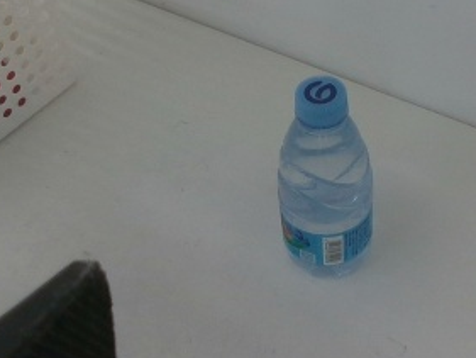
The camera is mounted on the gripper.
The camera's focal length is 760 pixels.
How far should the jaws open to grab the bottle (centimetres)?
6.1
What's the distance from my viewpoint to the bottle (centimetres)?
47.7
